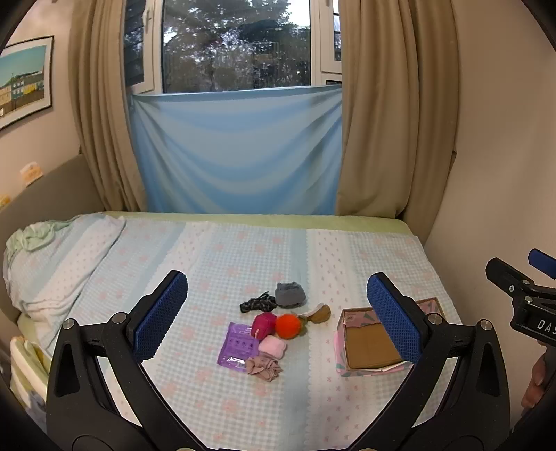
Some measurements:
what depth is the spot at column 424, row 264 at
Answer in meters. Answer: 0.751 m
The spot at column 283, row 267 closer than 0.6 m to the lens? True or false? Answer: false
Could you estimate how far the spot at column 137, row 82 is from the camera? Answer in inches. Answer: 38.5 in
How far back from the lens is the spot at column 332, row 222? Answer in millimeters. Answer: 1031 mm
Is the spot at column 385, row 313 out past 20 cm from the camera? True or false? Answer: false
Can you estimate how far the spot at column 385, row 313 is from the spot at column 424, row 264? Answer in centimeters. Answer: 89.8 cm
